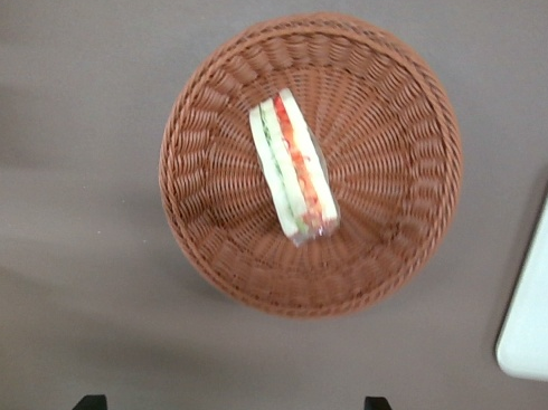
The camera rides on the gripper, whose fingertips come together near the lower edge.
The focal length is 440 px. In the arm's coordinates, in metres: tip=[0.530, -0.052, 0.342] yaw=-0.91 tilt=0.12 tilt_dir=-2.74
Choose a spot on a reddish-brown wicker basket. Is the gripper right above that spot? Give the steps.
Reddish-brown wicker basket: pixel (374, 104)
Spot straight below the gripper: (267, 227)
Offset right in the image: about 0.110 m
Offset up in the image: about 0.129 m
Image right, in the arm's axes = (cos(yaw), sin(yaw)) = (cos(-0.91), sin(-0.91)) = (0.614, -0.790)
Image up, in the arm's axes = (-sin(yaw), cos(yaw)) = (0.790, 0.614)
Move = offset right * image right + offset up * image up = 0.110 * (0.614, -0.790) + 0.129 * (0.790, 0.614) = (0.169, -0.008) m
Target = tip + move = (0.530, -0.052) + (0.169, -0.008) = (0.699, -0.060) m
Length of the move = sqrt(0.169^2 + (-0.008)^2) = 0.169 m
Lined up (within 0.02 m)? 0.169 >= 0.02, so no
